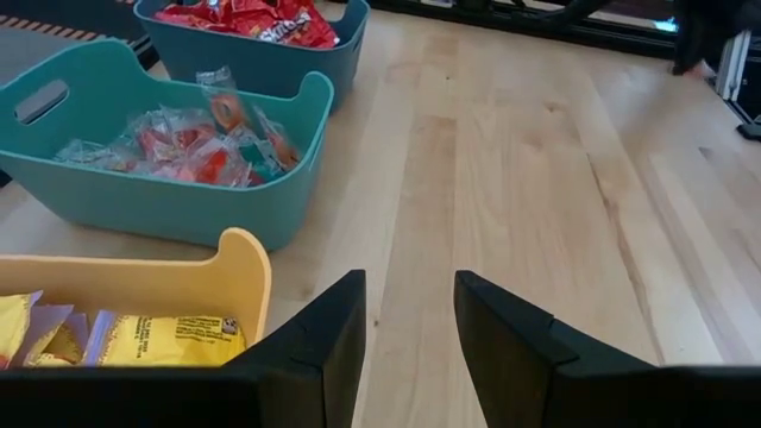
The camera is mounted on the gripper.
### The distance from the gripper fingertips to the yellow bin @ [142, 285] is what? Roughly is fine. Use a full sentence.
The gap between the jaw tips and the yellow bin @ [142, 285] is about 17 centimetres.

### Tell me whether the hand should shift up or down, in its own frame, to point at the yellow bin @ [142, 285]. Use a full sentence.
To aim directly at the yellow bin @ [142, 285], the end effector must shift, in its own frame, down.

